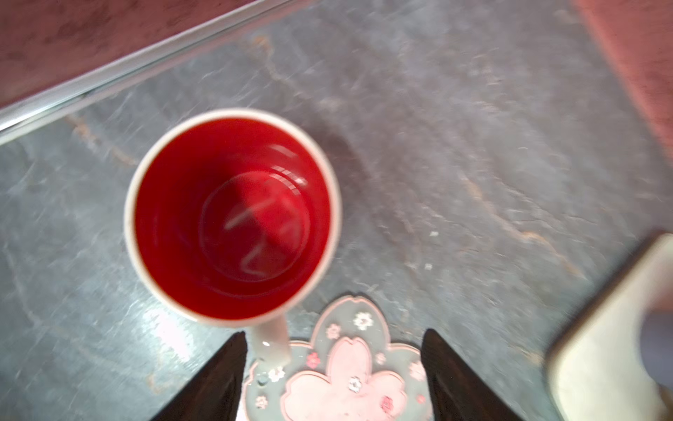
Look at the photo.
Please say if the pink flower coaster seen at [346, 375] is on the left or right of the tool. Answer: right
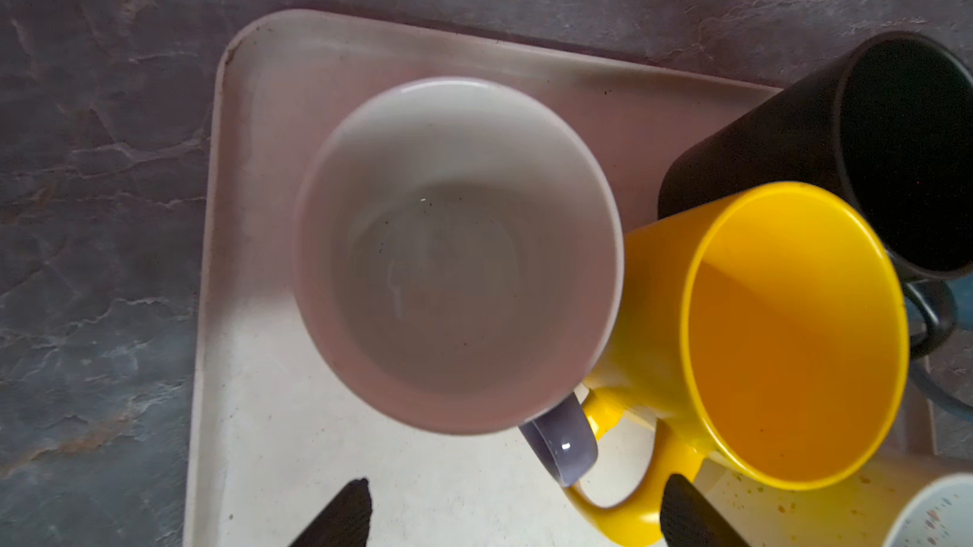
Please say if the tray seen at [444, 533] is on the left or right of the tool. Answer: left
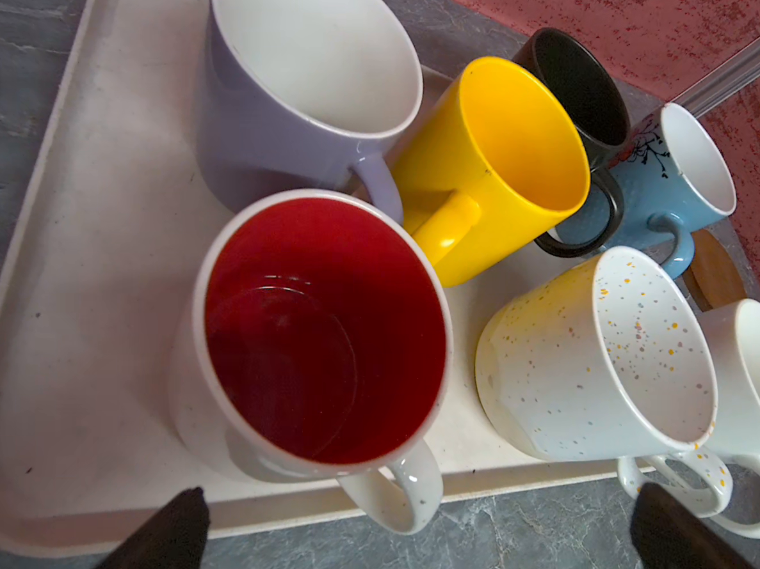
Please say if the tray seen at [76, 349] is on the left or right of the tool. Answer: left
